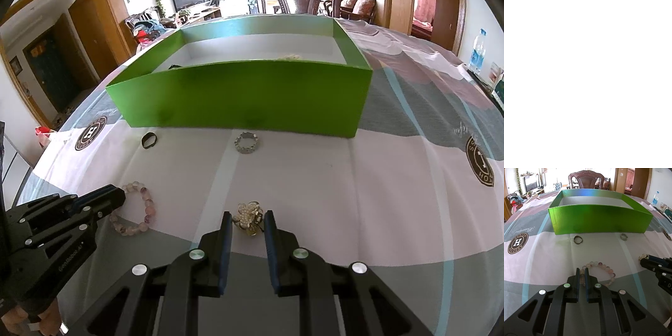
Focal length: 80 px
(1) How far off is the surface at <584, 310> from whoever took this picture? (Unit: cm) Round it. Leave out the unit.
Solution: 9
(2) Please estimate how far the open green box at pixel <599, 219> lies from the surface at <623, 215>. (Unit: cm) Round it. Leave out the unit.
Solution: 6
(3) Does the surface at <565, 241> lie beyond 30 cm of the camera?
Solution: No
(4) The open green box at pixel <599, 219> — depth? (Unit: cm) Round it. Leave out the unit.
Solution: 16
